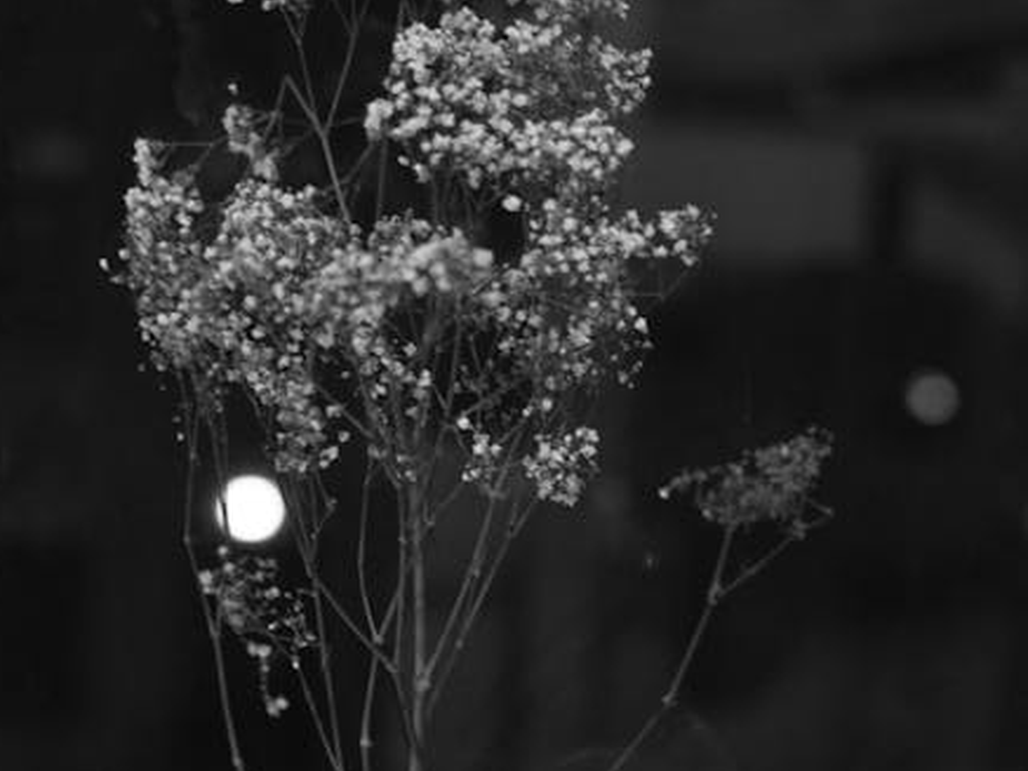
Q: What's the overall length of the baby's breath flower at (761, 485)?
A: 1.8 inches
